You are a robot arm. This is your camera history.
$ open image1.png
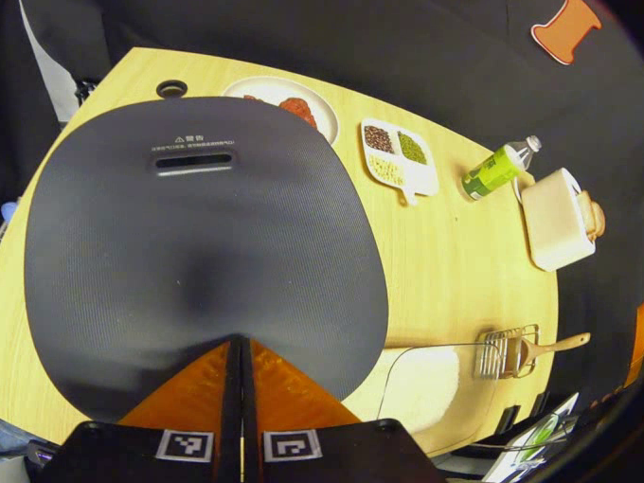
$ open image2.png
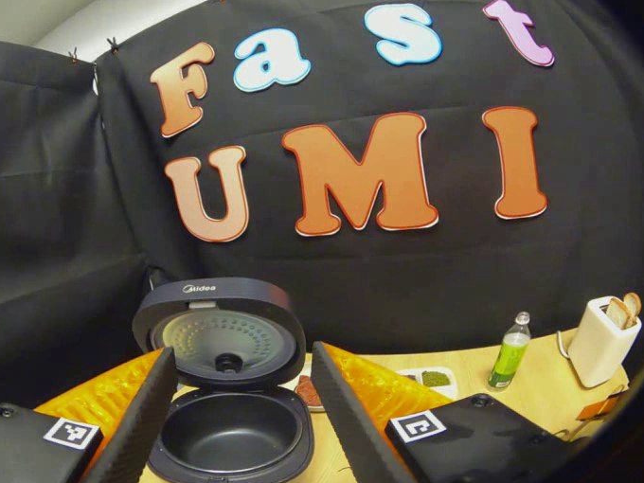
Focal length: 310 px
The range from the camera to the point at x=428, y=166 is 66 centimeters.
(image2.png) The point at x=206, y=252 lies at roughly 95 centimeters from the camera.
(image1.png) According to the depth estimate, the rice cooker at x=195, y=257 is 14 centimeters from the camera.
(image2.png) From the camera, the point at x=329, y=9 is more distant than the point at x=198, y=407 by 22 centimeters.
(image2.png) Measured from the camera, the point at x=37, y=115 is 57 centimeters away.
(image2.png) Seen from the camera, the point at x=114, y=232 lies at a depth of 90 centimeters.
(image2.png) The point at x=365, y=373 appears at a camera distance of 12 centimeters.
